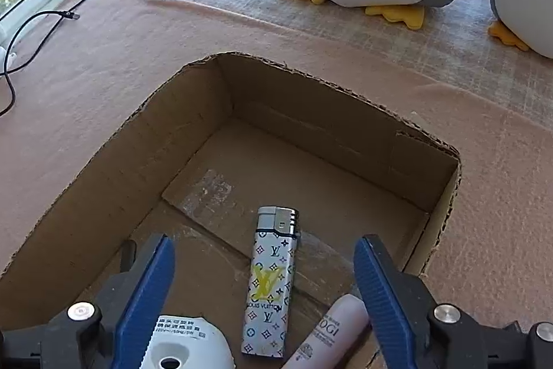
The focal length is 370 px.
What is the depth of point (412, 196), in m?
0.197
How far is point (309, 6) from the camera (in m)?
0.340
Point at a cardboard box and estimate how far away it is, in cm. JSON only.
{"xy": [439, 183], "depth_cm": 17.1}
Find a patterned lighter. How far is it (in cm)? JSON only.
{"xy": [268, 285], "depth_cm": 18.0}
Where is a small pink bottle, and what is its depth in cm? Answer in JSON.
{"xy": [323, 344], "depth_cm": 15.2}
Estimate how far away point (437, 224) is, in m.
0.149
